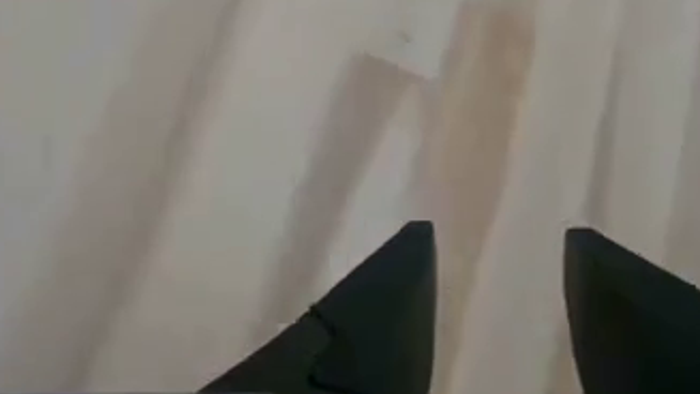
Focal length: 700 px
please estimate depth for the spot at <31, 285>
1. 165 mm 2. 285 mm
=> 2. 285 mm
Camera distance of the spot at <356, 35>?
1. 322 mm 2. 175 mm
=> 1. 322 mm
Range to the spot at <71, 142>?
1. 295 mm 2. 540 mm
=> 1. 295 mm
